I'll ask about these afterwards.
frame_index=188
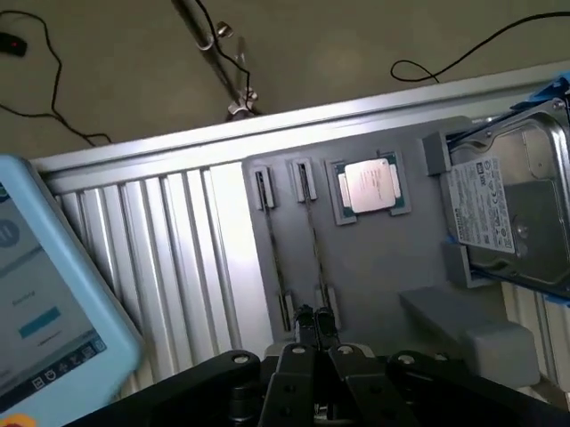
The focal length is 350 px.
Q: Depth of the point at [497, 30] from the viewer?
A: Roughly 1.174 meters
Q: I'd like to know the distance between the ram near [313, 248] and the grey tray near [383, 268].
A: Roughly 0.063 meters
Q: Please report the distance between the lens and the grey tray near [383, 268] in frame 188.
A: Roughly 0.306 meters
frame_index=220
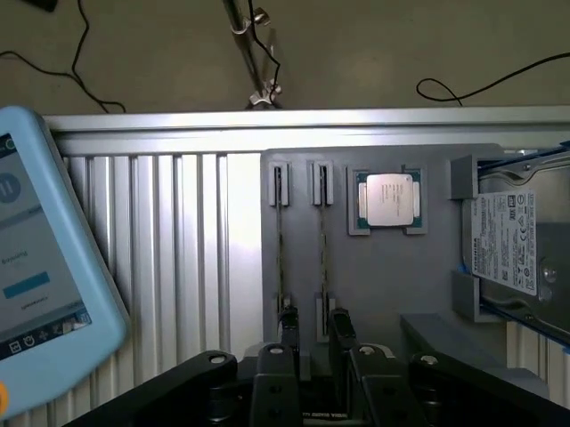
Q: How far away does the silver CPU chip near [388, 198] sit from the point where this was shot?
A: Roughly 0.281 meters
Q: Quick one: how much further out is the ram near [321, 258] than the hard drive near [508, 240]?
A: Roughly 0.073 meters
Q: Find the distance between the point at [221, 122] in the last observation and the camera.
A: Roughly 0.305 meters
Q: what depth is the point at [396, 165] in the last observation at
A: Roughly 0.294 meters
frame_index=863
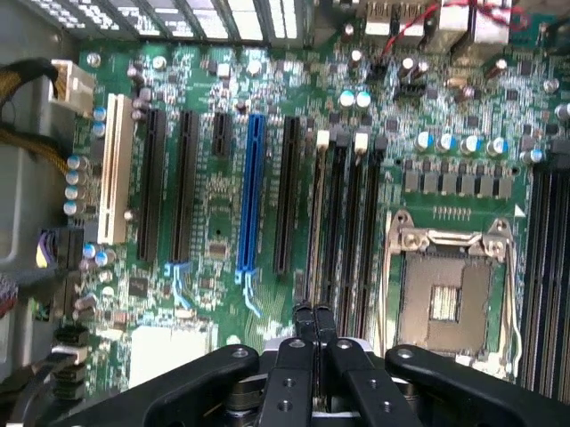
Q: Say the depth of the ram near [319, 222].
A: Roughly 0.204 meters
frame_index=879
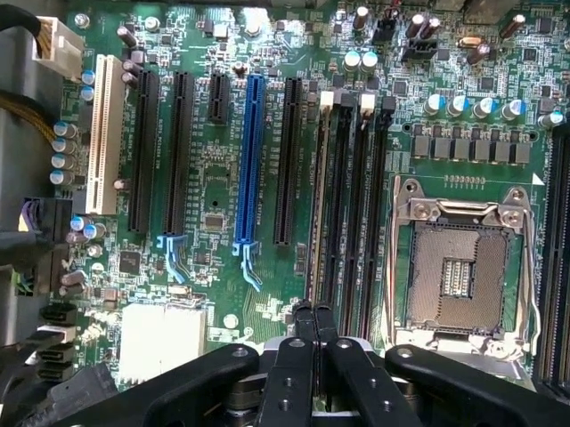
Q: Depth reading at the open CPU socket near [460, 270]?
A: Roughly 0.187 meters
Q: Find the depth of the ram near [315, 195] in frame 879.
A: Roughly 0.191 meters
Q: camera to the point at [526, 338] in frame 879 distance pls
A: Roughly 0.184 meters
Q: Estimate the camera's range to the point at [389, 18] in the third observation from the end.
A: Roughly 1.176 meters
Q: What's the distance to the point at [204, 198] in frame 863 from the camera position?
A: Roughly 0.211 meters
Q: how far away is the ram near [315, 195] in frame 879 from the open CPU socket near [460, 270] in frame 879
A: Roughly 0.088 meters
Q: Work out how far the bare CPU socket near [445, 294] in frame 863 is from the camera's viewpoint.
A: Roughly 0.200 meters
